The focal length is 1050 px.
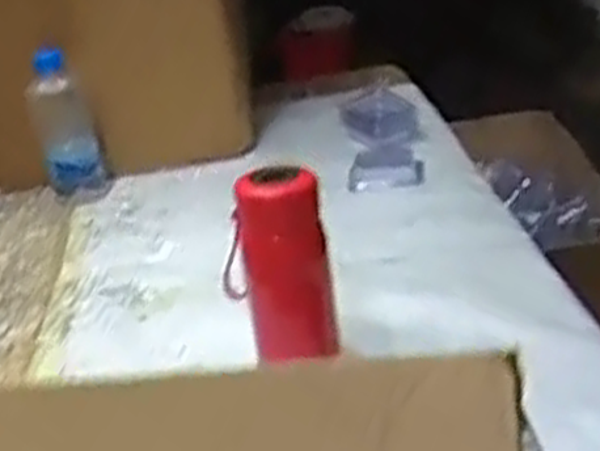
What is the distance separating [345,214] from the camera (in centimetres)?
129.4

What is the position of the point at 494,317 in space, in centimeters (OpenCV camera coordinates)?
(17.7, 8.4, 94.4)

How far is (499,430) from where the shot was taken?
1.244ft

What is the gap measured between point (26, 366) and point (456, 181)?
0.546m

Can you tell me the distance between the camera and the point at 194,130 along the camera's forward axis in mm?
1417

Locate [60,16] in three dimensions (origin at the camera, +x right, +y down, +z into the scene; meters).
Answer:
(-0.311, -0.272, 1.407)

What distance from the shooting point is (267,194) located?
0.833 metres

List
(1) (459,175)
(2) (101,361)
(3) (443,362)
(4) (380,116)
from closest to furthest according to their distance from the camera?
(3) (443,362), (2) (101,361), (1) (459,175), (4) (380,116)

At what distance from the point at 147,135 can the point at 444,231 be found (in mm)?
527

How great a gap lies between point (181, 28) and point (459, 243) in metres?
0.487

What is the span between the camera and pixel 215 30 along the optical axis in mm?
1309

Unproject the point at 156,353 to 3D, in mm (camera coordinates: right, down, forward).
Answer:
(-131, 117, 964)

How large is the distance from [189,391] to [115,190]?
98.5 centimetres

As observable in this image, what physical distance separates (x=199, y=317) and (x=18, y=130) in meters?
0.572

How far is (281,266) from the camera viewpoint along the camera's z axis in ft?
2.828

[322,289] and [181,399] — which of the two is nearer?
[181,399]

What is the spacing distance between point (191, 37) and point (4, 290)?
39.8 centimetres

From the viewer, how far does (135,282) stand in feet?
3.631

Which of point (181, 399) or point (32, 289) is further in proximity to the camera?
point (32, 289)

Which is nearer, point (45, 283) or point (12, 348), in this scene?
point (12, 348)

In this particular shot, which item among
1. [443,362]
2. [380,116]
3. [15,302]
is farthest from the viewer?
[380,116]

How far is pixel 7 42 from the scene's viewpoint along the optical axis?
142.9 centimetres

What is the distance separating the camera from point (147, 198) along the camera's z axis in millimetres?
1308
